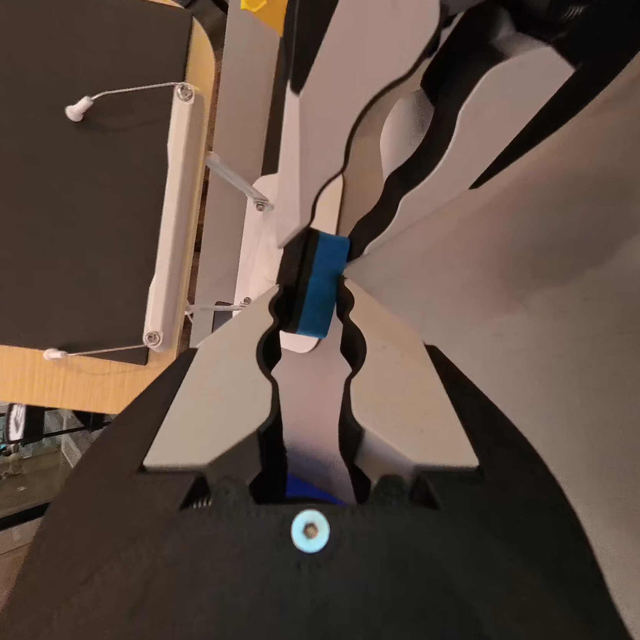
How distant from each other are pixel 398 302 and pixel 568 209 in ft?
0.473

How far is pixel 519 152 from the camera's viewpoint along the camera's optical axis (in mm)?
107

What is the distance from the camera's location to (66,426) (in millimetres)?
3350

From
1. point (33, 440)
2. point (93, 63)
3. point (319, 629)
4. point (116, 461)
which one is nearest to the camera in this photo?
point (319, 629)

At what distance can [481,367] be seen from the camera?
0.261 meters

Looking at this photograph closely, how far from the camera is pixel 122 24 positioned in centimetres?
23.2

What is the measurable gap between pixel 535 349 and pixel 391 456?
0.228m

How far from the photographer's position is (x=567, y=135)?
230 millimetres

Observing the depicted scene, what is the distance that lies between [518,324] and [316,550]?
0.253m

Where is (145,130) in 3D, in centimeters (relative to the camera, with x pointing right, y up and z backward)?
(-13.9, 15.0, -24.1)

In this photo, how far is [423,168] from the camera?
11.2 cm

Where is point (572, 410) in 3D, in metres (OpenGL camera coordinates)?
(0.180, -0.064, -0.225)

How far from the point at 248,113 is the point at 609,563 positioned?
0.613 metres

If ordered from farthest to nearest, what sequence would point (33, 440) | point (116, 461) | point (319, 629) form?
point (33, 440) > point (116, 461) > point (319, 629)

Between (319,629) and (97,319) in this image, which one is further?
(97,319)

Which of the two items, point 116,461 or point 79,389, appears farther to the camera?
point 79,389

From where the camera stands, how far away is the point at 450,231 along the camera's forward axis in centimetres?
27.9

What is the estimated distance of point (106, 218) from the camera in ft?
0.806

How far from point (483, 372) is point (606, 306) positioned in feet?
0.301

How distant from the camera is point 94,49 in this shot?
0.232 meters

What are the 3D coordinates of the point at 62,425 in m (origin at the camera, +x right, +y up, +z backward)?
(-2.932, -1.209, -3.468)

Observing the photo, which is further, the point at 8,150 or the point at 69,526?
the point at 8,150

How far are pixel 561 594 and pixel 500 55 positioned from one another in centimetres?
12.2
